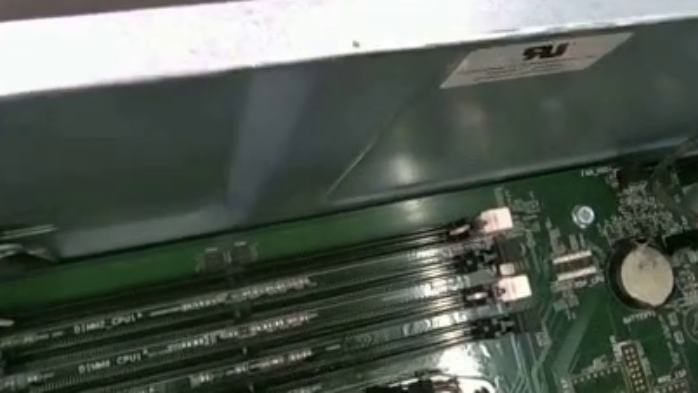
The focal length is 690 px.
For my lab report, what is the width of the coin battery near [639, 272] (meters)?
0.022
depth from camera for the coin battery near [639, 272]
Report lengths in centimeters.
22.7
